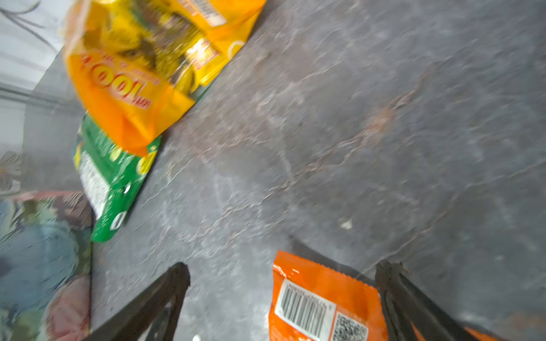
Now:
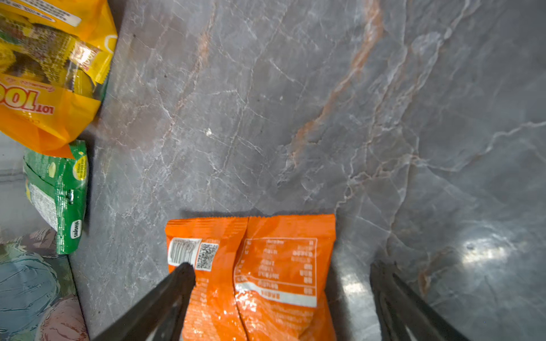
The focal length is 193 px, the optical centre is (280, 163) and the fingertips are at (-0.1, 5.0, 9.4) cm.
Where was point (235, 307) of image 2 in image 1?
out of view
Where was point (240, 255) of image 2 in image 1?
out of view
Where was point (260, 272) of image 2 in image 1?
out of view
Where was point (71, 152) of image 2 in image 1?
[147, 149]
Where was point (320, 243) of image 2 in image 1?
out of view
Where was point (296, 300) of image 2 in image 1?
out of view
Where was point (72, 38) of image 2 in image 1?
[200, 34]
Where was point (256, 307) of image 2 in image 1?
out of view
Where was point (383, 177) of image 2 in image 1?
out of view
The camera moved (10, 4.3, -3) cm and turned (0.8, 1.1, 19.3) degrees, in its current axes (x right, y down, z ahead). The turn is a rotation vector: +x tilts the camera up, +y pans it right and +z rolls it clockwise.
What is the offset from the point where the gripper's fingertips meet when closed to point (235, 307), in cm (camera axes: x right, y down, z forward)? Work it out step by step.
Same point in image 1: out of view, so can't triangulate
Depth by eye: about 10.7 cm
Right of the camera: about -2.5 cm
Down from the camera: about 7.5 cm
From the fingertips = (right, down, depth) - fingertips = (-2.5, 7.5, 10.7) - (-0.1, 5.0, 9.4) = (-2.4, 2.5, 1.3) cm
If I closed now, would that point be between the fingertips? no
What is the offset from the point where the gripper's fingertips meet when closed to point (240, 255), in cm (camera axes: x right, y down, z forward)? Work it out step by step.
Same point in image 1: out of view, so can't triangulate
Depth by eye: about 11.5 cm
Right of the camera: about -2.4 cm
Down from the camera: about 5.1 cm
From the fingertips = (right, down, depth) - fingertips = (-2.4, 5.1, 11.5) - (-0.1, 5.0, 9.4) = (-2.3, 0.1, 2.1) cm
If I closed now, would that point be between the fingertips? no
